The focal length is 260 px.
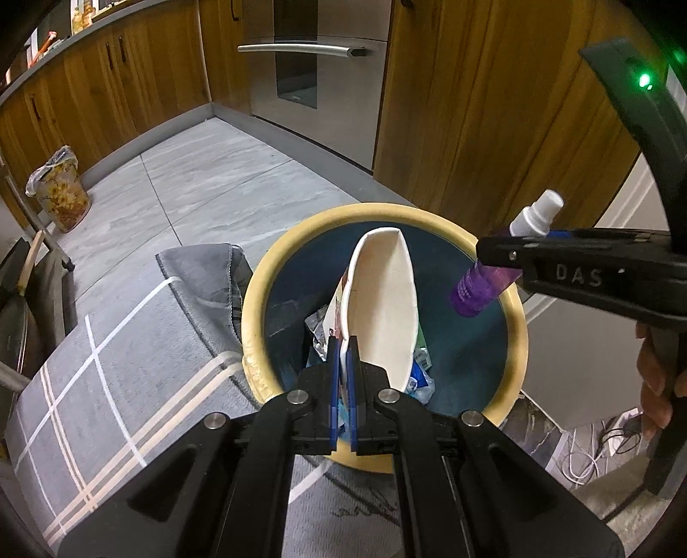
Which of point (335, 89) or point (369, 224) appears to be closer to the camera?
point (369, 224)

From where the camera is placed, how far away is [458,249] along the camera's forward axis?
270 mm

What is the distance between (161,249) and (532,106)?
837 millimetres

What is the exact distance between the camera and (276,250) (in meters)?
0.240

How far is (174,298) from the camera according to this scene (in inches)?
9.48

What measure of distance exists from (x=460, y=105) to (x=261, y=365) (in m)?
0.448

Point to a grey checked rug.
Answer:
(107, 364)

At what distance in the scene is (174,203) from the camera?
68.5 centimetres

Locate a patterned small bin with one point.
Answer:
[57, 189]

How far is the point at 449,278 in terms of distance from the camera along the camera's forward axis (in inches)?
11.84

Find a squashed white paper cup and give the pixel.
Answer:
(386,301)

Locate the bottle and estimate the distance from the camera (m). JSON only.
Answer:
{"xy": [485, 288], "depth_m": 0.167}

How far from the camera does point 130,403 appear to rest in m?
0.177

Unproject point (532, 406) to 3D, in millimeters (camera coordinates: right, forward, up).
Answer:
(396, 390, -257)

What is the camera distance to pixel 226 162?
810 millimetres

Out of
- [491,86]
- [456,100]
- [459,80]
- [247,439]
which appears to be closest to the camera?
[247,439]

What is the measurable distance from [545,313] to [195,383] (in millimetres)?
441

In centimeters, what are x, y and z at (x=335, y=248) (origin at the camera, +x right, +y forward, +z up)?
(-0.6, 29.5, 3.7)

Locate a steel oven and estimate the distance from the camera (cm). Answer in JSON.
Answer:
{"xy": [318, 64], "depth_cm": 46.2}

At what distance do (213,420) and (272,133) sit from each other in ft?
3.116

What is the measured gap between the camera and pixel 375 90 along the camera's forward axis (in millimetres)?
421

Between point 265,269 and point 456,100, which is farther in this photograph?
point 456,100

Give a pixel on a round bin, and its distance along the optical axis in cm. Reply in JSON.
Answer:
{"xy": [266, 275], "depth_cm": 22.5}
